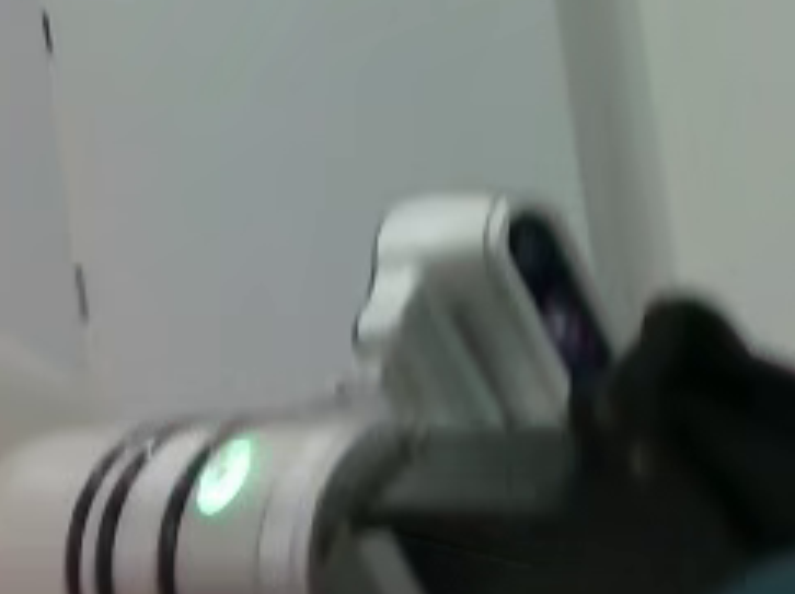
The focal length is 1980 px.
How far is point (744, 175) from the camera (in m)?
1.246
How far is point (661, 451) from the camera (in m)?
0.325
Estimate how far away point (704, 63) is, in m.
1.287
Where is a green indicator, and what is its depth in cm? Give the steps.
Position in the image: (225, 477)
Endpoints: (201, 509), (249, 438)
Apparent size = √((249 - 201)² + (509 - 438)²) = 86 px
Real size ≈ 1.6 cm
Distance = focal length × real size / apparent size = 1980 × 1.6 / 86 = 36.8 cm
